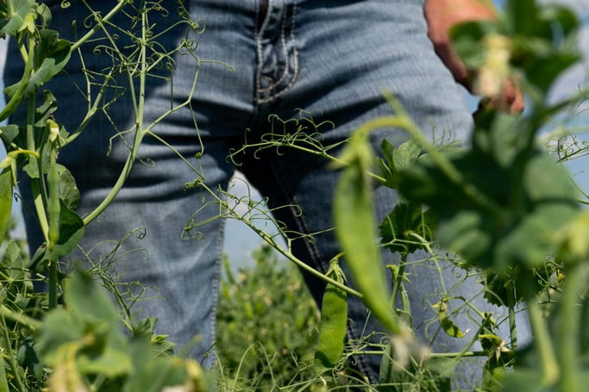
The green pea pod at [362, 231] — real length in cm? Just the number. 7.1
Let's figure out how wide the green pea pod at [362, 231] is. In cm, please. Just the number. 1.4
Is the blue jeans at [237, 108] or is the green pea pod at [362, 231] the farther one from the camera? blue jeans
